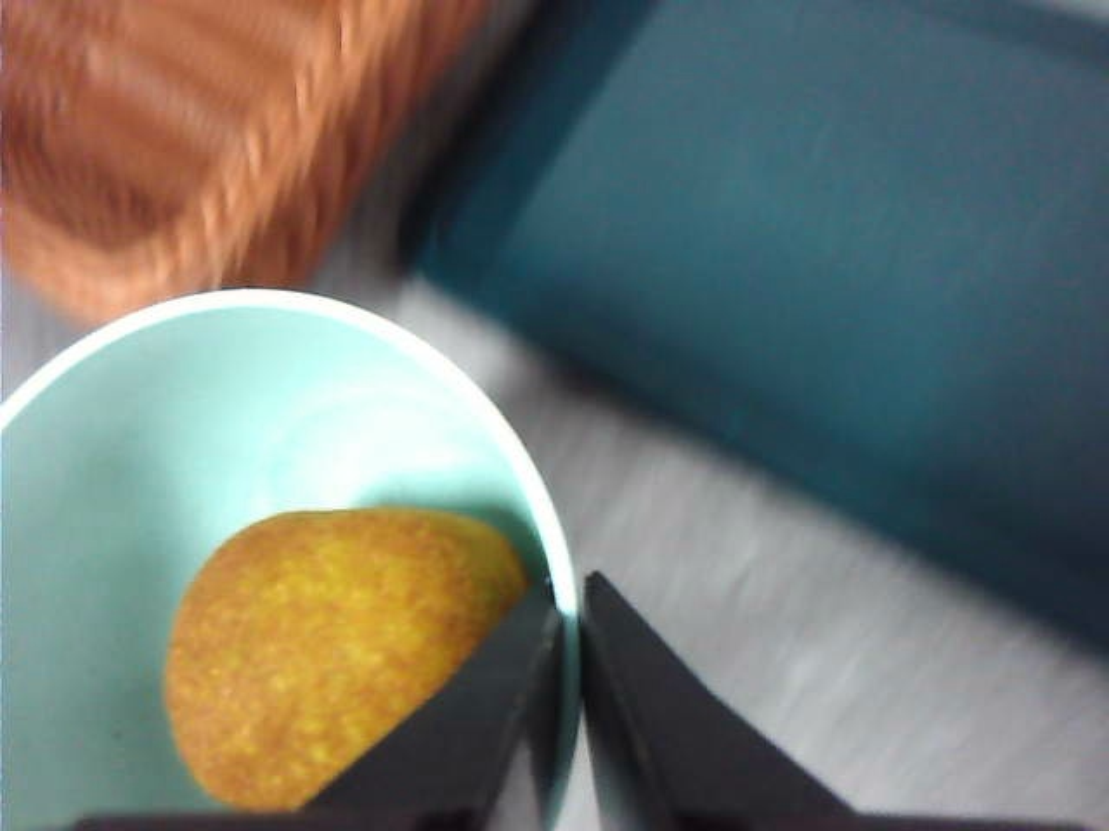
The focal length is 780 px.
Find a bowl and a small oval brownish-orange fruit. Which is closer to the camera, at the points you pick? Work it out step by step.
Bowl: pixel (210, 414), depth ≈ 15.6 cm
Small oval brownish-orange fruit: pixel (324, 622), depth ≈ 12.7 cm
Comparison: 12.7 < 15.6
Closer: small oval brownish-orange fruit
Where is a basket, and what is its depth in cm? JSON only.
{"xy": [194, 142], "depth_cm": 28.8}
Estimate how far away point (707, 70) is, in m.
0.250
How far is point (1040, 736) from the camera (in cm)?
18.5
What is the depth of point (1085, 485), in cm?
19.4
